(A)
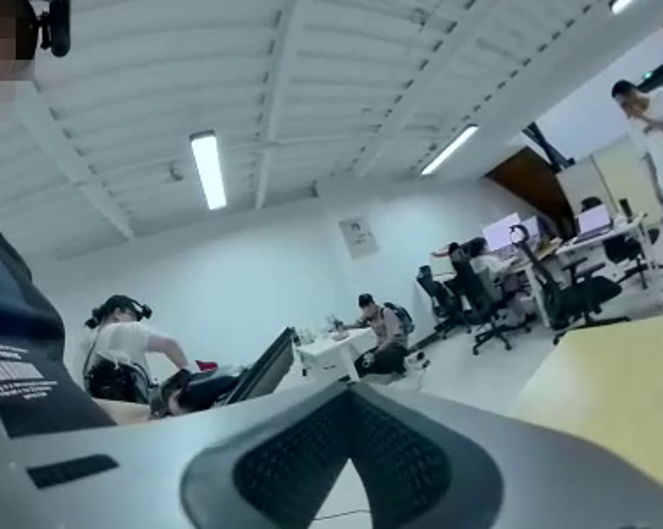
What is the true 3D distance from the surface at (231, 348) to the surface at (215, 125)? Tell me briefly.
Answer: Around 247 cm.
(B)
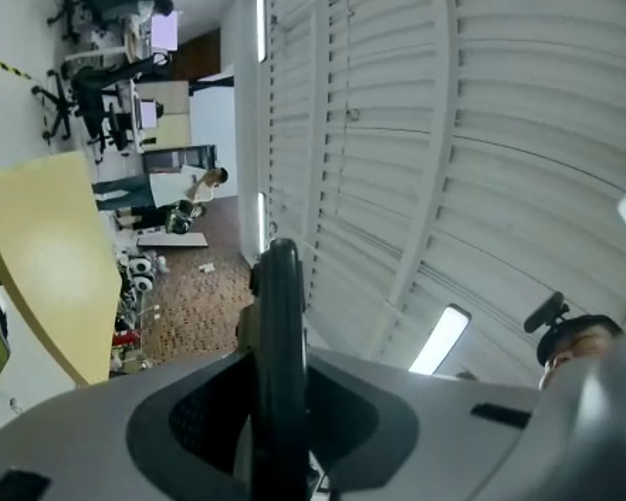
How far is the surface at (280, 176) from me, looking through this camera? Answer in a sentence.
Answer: It's about 363 cm away.
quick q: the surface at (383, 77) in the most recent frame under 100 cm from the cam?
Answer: no
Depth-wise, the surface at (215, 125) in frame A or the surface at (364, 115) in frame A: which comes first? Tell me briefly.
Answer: The surface at (215, 125) in frame A, I think.
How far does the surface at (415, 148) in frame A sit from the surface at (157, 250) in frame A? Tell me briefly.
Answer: Looks like 404 cm.
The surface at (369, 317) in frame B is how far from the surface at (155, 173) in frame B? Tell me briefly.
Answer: About 310 cm.
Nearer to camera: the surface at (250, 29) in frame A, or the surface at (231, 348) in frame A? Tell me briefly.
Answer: Should be the surface at (250, 29) in frame A.
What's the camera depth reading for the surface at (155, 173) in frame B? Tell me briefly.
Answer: Estimated at 191 cm.
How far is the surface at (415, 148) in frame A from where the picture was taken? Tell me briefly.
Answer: About 388 cm.
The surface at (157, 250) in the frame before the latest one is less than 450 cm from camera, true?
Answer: yes
